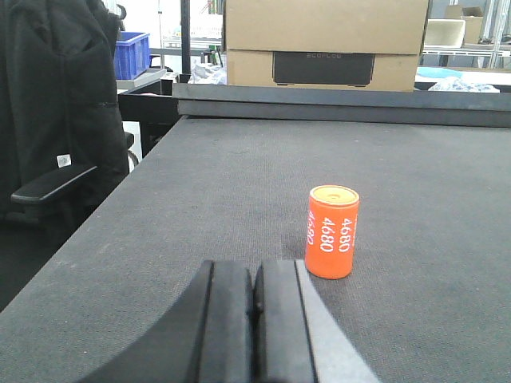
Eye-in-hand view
Width of the orange cylinder greater than 0.027m? Answer yes or no. yes
Length of the orange cylinder (longest side)? (in meters) 0.088m
Give an estimate of the distance between the black chair and the orange cylinder. (in meters) 0.659m
